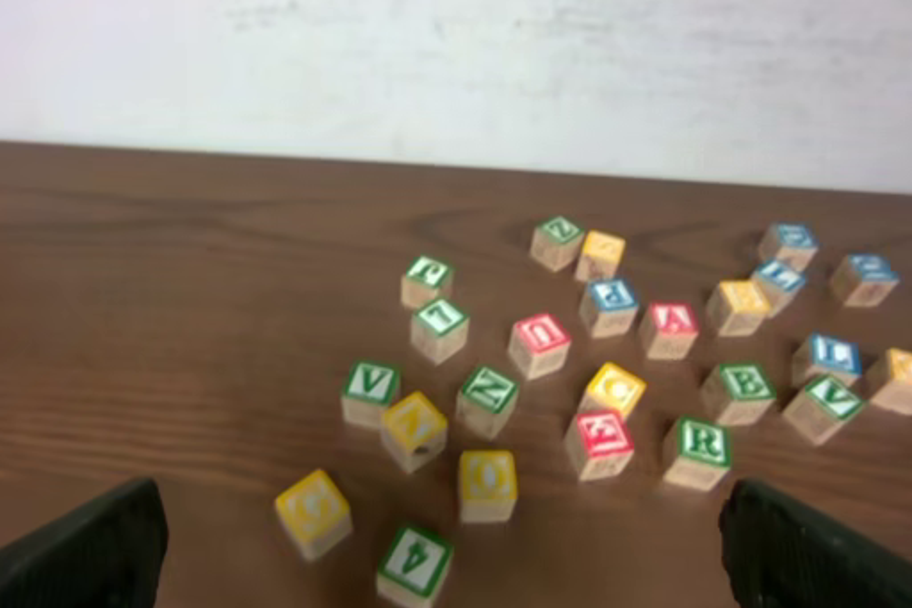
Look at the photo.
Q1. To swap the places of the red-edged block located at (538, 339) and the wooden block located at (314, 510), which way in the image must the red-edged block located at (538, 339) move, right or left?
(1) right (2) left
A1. (2)

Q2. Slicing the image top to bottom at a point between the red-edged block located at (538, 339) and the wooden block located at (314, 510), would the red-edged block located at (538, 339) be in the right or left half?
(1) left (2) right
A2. (2)

